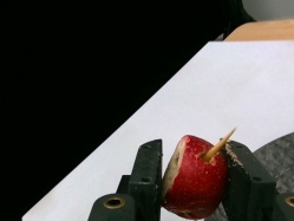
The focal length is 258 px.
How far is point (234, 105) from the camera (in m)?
0.362
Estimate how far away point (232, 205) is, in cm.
8.4
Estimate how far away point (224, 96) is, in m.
0.389
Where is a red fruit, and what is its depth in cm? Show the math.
Pixel: (195, 177)
Edge pixels: (167, 165), (224, 194)
Apparent size = sqrt((224 - 167)^2 + (194 - 165)^2) = 64 px
Physical size: about 2.1 cm
Depth = focal length * physical size / apparent size = 258 * 2.1 / 64 = 8.5 cm
